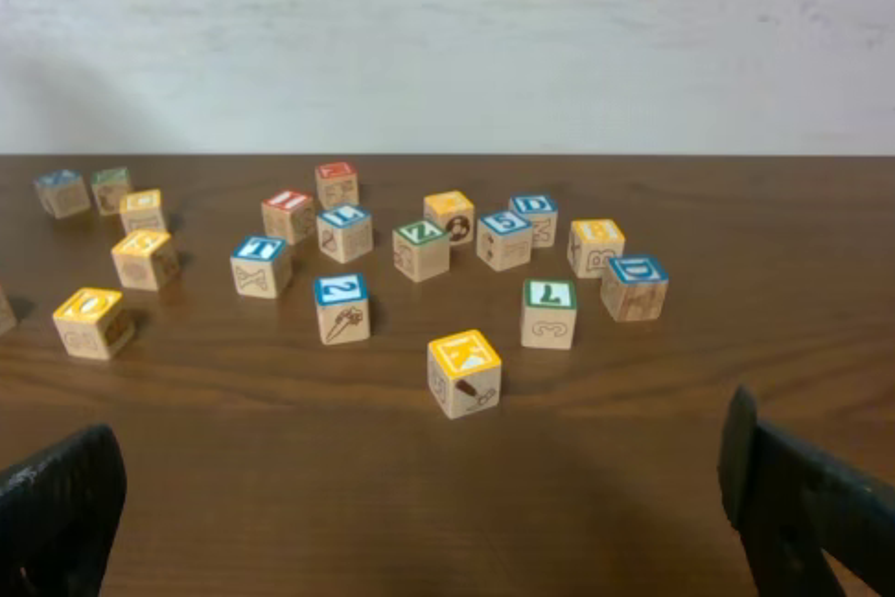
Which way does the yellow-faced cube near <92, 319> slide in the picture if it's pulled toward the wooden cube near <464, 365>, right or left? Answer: Right
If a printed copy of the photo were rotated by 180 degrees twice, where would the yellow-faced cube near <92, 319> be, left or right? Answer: Left
